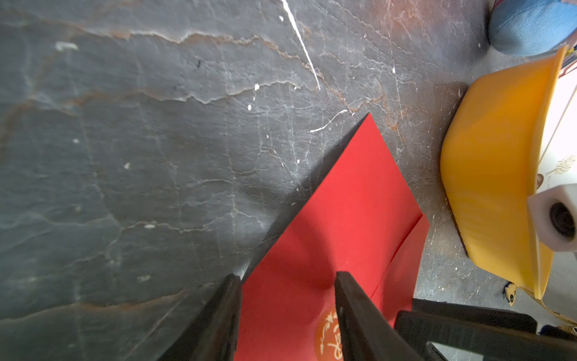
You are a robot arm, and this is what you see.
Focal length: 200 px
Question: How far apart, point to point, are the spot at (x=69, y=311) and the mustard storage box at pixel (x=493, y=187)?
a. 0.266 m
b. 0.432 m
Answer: a

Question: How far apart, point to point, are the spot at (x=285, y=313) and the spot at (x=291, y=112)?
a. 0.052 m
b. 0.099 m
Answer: b

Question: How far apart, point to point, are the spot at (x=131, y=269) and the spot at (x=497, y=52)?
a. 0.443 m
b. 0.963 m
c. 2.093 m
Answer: a

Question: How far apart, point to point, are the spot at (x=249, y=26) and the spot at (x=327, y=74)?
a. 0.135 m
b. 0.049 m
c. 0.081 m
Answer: b

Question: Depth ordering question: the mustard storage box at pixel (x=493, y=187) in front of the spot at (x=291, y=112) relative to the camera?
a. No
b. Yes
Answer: a

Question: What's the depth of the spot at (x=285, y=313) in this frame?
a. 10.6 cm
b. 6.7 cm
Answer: a

